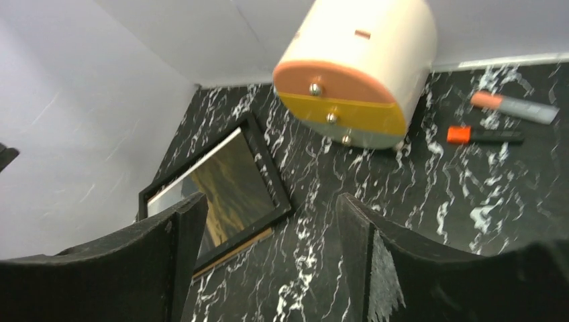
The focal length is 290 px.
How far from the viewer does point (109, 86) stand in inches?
32.53

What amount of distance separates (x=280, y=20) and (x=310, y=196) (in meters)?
0.390

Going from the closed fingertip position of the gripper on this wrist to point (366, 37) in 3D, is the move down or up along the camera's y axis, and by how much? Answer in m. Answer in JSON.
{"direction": "up", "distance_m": 0.189}

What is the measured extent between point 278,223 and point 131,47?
0.701 metres

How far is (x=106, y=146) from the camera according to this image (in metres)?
0.829

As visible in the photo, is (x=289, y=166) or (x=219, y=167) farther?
(x=219, y=167)

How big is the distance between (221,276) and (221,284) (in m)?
0.016

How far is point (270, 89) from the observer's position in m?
0.821

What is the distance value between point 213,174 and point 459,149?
1.873 ft

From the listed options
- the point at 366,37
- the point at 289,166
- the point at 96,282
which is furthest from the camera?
the point at 289,166

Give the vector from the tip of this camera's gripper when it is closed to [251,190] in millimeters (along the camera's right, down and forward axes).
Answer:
(-70, 44, 541)

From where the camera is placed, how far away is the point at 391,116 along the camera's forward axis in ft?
1.381

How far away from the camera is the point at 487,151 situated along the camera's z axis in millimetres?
475

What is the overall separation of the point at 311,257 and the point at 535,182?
37.5 centimetres

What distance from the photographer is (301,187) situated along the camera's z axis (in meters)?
0.627

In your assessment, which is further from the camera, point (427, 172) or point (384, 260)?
point (427, 172)

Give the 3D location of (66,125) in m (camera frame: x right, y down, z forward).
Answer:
(-0.569, -0.101, 0.748)

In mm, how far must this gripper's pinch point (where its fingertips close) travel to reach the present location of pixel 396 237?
77

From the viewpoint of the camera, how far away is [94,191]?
812 millimetres

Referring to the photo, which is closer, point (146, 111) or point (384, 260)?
point (384, 260)

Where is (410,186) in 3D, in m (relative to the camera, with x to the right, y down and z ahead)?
(0.222, 0.039, 0.514)

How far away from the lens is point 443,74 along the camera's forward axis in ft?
1.883

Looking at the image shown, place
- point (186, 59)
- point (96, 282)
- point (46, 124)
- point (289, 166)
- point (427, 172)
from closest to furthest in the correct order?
1. point (96, 282)
2. point (427, 172)
3. point (289, 166)
4. point (46, 124)
5. point (186, 59)

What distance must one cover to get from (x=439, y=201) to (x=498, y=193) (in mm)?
83

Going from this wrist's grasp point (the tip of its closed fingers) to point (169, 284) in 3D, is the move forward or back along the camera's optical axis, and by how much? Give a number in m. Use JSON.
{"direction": "back", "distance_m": 0.049}

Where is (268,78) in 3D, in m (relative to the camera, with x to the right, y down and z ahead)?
(-0.046, -0.244, 0.828)

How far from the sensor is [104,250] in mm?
73
